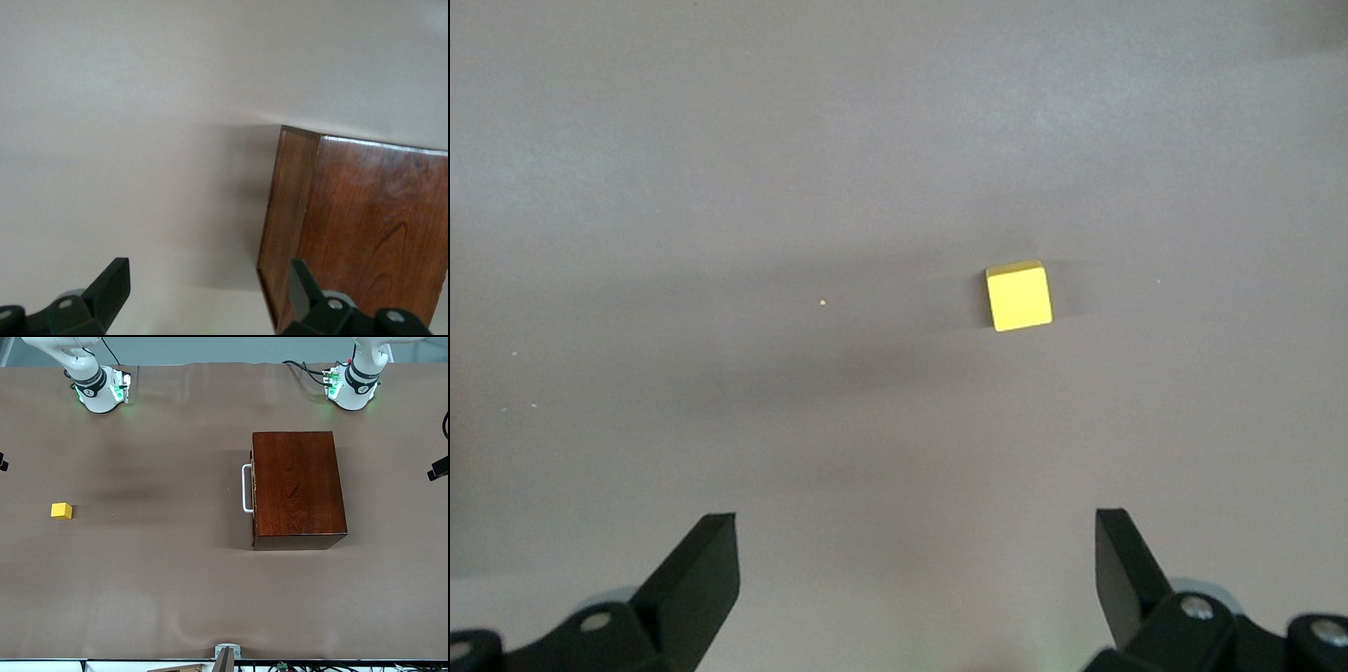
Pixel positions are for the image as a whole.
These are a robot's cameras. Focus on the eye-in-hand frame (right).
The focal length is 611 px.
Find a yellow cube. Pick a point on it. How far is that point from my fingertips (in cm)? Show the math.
Where the fingertips would meet: at (917, 522), depth ≈ 16.4 cm
Yellow cube: at (1017, 297), depth ≈ 54.1 cm
Ahead = object depth - fingertip depth = 54.1 - 16.4 = 37.7 cm
Right of the fingertips ≈ 6.4 cm
Down from the fingertips ≈ -6.3 cm
Straight-line distance = √(ahead² + right² + down²) = √(37.7² + 6.4² + (-6.3)²) = 38.8 cm
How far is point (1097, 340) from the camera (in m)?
0.581
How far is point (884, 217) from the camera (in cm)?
56.2
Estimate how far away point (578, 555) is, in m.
0.655
